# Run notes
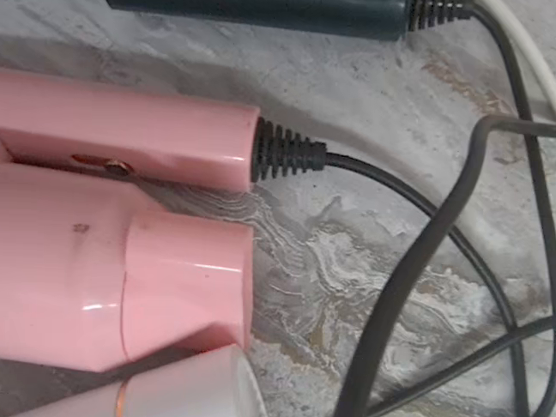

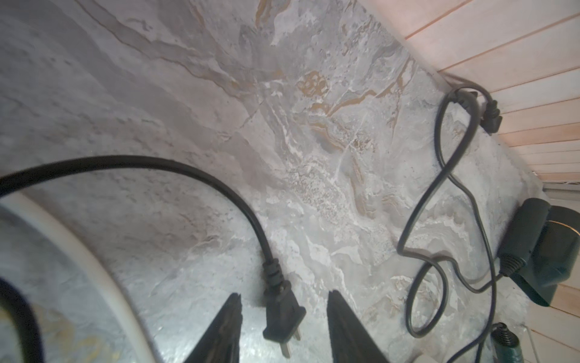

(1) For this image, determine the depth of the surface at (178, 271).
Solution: 10.7 cm
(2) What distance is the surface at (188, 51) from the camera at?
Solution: 10.1 cm
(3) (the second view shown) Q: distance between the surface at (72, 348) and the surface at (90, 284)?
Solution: 2.7 cm
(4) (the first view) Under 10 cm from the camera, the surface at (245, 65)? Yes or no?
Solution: No
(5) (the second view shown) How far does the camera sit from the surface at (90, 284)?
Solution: 9.0 cm
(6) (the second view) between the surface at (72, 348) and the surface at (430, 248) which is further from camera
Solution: The surface at (430, 248)
